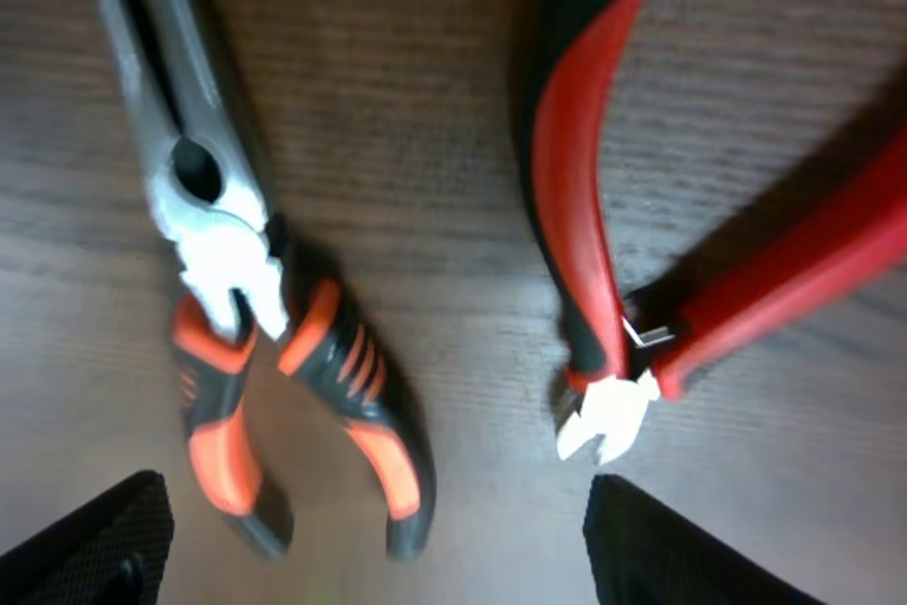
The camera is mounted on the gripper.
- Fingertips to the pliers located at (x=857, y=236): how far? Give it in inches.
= 3.5
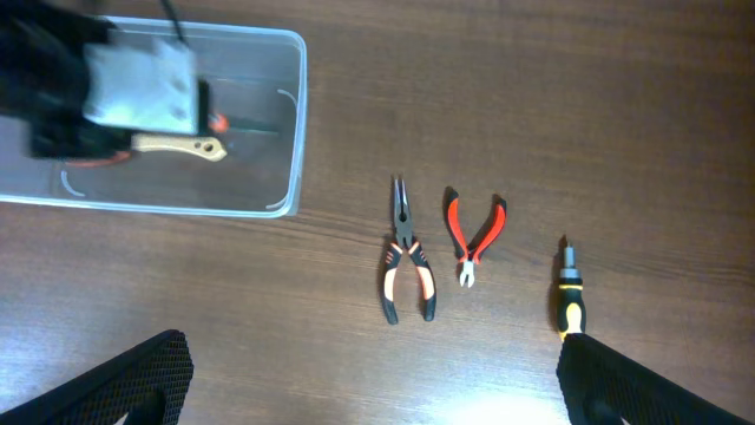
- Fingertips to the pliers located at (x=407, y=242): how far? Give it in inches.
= 13.8
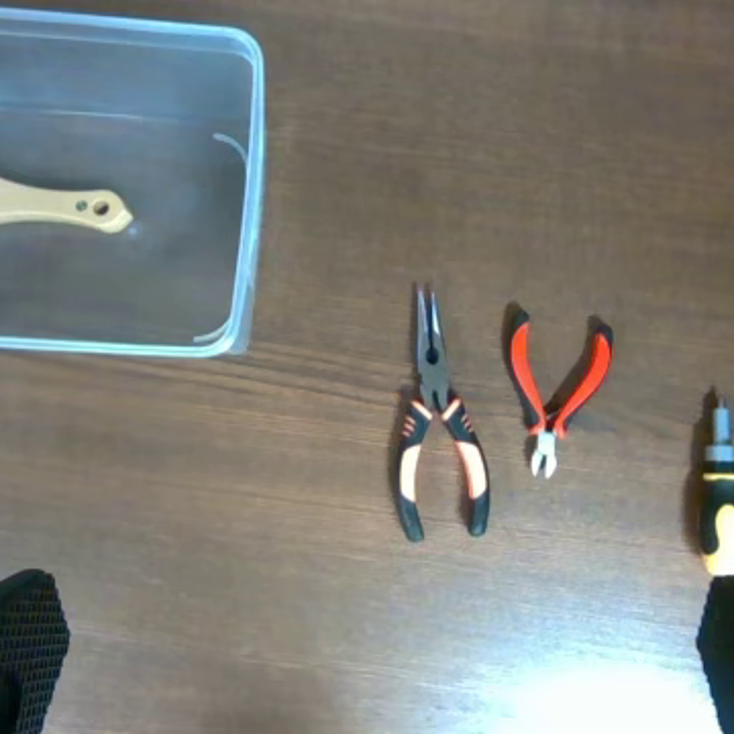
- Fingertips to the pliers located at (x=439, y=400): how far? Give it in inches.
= 13.8
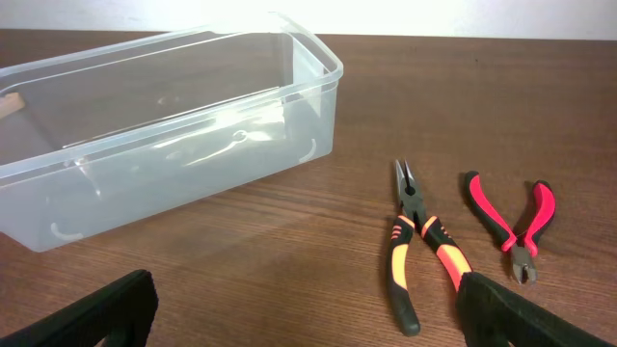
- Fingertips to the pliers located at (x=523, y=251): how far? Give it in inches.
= 8.7
